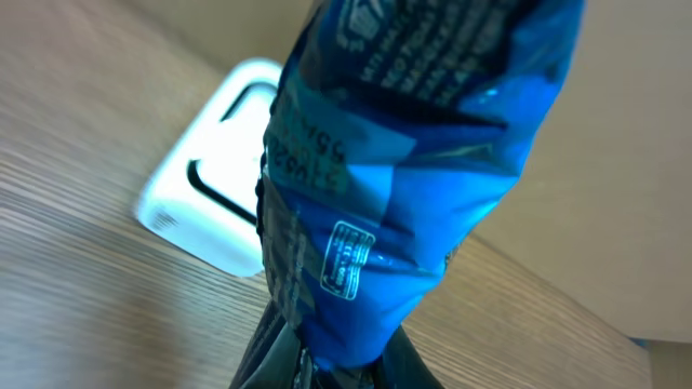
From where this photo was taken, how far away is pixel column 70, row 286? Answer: 20.6 cm.
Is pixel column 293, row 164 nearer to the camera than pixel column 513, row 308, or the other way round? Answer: Pixel column 293, row 164.
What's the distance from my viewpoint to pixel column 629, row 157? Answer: 27.8 cm.
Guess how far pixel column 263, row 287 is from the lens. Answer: 26.7 cm.
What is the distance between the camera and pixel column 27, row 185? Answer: 20.6 cm.
